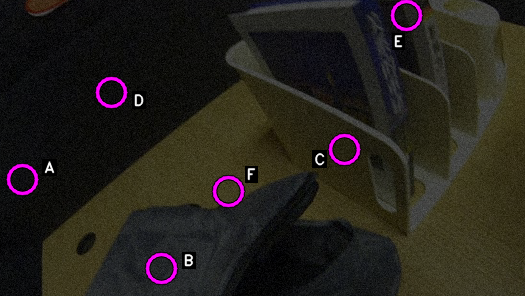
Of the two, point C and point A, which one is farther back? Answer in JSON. {"answer": "point A"}
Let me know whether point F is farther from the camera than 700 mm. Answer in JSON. {"answer": false}
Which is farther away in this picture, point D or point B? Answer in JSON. {"answer": "point D"}
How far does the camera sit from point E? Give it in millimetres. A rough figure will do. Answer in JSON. {"answer_mm": 247}
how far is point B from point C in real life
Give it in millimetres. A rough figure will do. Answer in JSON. {"answer_mm": 283}
